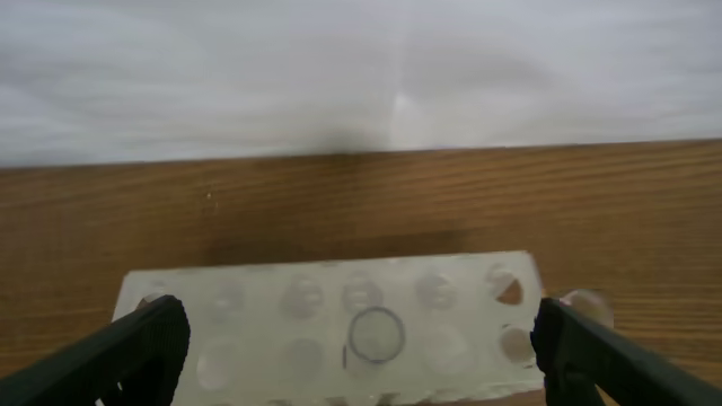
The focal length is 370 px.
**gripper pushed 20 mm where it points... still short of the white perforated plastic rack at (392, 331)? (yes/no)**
Yes

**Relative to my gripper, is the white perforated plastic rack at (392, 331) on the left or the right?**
Right for the white perforated plastic rack at (392, 331).

